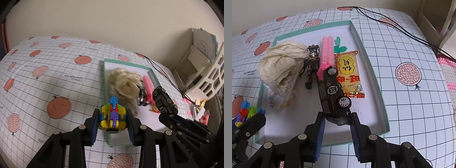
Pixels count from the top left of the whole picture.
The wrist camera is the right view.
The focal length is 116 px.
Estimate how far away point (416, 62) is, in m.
0.231
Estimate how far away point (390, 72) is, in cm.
22.7
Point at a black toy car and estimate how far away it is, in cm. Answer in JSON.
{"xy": [333, 95], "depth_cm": 11.3}
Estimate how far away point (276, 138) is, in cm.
18.4
